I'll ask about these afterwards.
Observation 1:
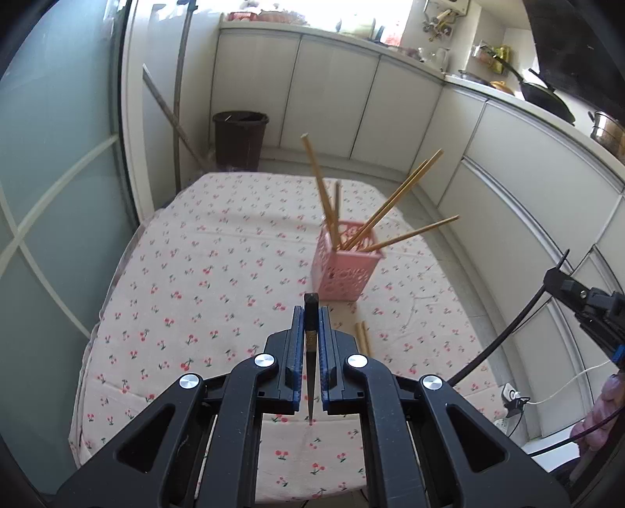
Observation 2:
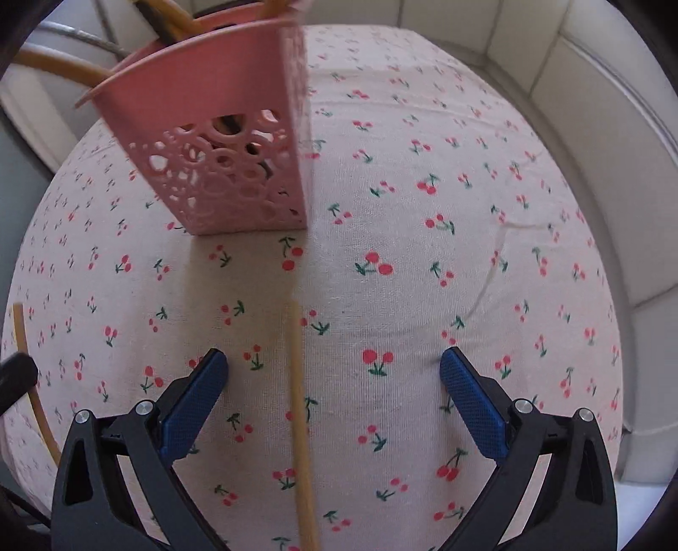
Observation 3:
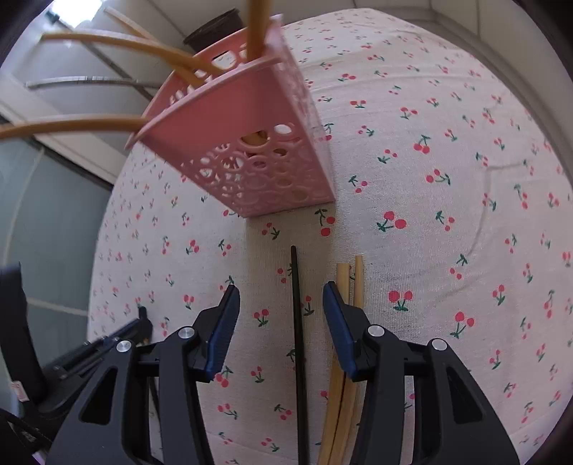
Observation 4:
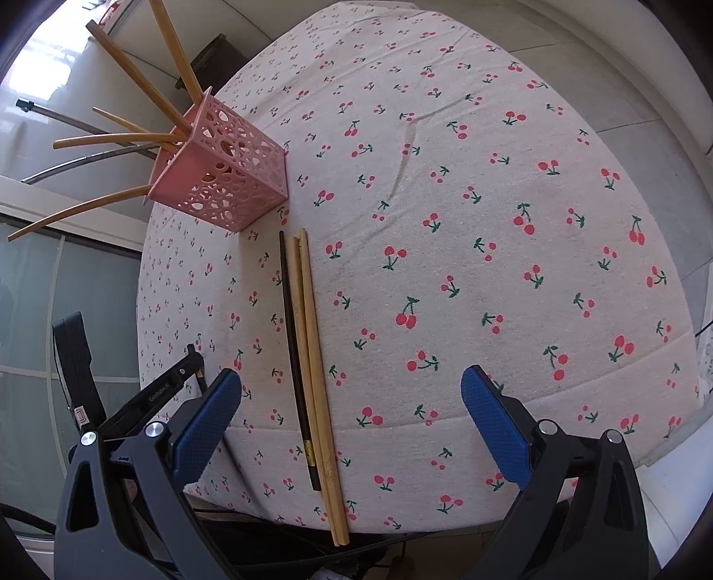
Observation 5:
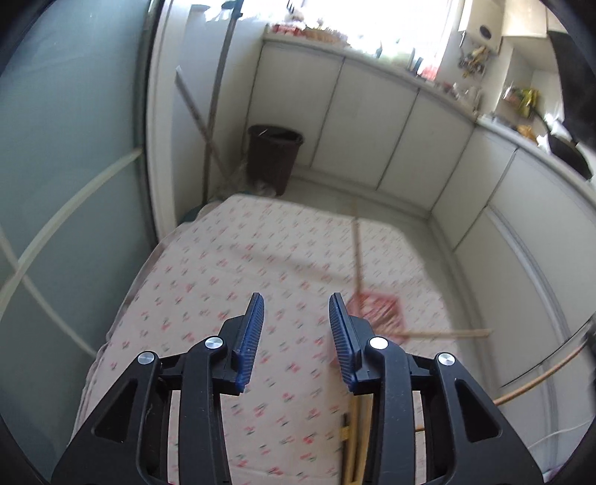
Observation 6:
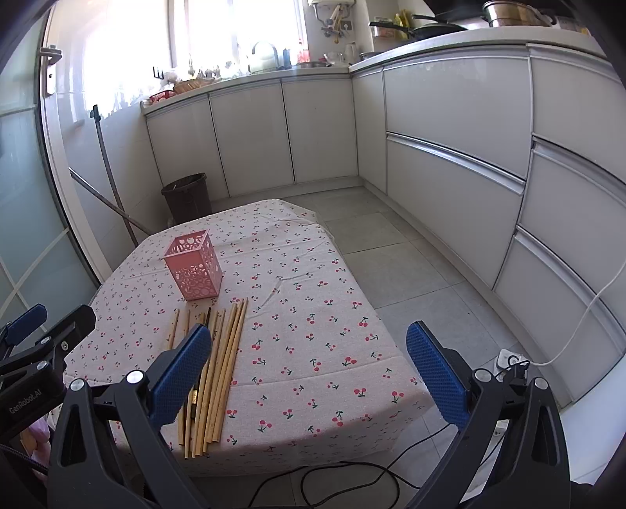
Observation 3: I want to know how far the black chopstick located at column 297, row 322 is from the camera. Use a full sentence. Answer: The camera's distance to the black chopstick located at column 297, row 322 comes out to 12.2 centimeters.
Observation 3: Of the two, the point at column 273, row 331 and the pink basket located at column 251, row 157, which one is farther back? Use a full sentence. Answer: Looking at the point at column 273, row 331 and the pink basket located at column 251, row 157, the one further back is the point at column 273, row 331.
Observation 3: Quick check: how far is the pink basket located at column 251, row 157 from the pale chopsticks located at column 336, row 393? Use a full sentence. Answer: The 3D distance between the pink basket located at column 251, row 157 and the pale chopsticks located at column 336, row 393 comes to 13.1 centimeters.
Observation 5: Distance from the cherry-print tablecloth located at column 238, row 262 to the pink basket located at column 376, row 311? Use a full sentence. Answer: Measured in 3D, the distance from the pink basket located at column 376, row 311 to the cherry-print tablecloth located at column 238, row 262 is 25.0 centimeters.
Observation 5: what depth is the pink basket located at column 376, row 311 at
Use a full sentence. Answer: In camera coordinates, the pink basket located at column 376, row 311 has a depth of 30.2 centimeters.
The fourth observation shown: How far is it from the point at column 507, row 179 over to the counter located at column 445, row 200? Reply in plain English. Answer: Straight-line distance, the point at column 507, row 179 to the counter located at column 445, row 200: 4.1 centimeters.
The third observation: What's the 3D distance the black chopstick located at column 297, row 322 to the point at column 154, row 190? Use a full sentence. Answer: Going straight from the black chopstick located at column 297, row 322 to the point at column 154, row 190 covers 22.8 centimeters.
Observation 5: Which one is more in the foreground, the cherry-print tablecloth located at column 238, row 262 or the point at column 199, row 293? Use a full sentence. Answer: Of the cherry-print tablecloth located at column 238, row 262 and the point at column 199, row 293, the lower depth value goes to the point at column 199, row 293.
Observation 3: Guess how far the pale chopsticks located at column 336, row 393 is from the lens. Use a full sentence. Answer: The pale chopsticks located at column 336, row 393 lie at roughly 9.7 centimeters from the camera.
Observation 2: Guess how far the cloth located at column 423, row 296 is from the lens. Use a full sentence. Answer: The cloth located at column 423, row 296 is at a depth of 11.8 centimeters.
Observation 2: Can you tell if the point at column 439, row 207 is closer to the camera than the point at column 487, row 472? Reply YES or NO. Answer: NO
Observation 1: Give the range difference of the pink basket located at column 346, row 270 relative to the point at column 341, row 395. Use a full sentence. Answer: Measured from the camera, the pink basket located at column 346, row 270 sits behind the point at column 341, row 395 by 24.6 centimeters.
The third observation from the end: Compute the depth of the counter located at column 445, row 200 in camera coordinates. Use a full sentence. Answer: The depth at the counter located at column 445, row 200 is 15.0 centimeters.
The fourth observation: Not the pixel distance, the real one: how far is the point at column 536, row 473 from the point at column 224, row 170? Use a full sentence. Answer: The point at column 224, row 170 lies at a distance from the point at column 536, row 473 of about 22.3 centimeters.
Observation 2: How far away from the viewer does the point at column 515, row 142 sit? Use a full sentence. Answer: The point at column 515, row 142 appears at a camera distance of 16.5 centimeters.
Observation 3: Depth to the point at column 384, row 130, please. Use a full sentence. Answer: Seen from the camera, the point at column 384, row 130 lies at a depth of 13.7 centimeters.
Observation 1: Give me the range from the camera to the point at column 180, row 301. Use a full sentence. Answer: The point at column 180, row 301 has a depth from the camera of 29.9 centimeters.
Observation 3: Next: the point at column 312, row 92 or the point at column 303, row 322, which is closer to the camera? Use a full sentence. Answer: Between the point at column 312, row 92 and the point at column 303, row 322, the one that comes first in depth is the point at column 303, row 322.
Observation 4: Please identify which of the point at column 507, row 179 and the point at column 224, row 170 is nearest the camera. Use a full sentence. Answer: Between the point at column 507, row 179 and the point at column 224, row 170, the one that comes first in depth is the point at column 507, row 179.
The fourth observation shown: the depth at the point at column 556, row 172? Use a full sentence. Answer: Along the camera's viewing axis, the point at column 556, row 172 is 11.6 centimeters out.
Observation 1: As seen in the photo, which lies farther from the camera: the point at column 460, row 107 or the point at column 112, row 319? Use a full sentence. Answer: Between the point at column 460, row 107 and the point at column 112, row 319, the one lying at greater depth is the point at column 460, row 107.
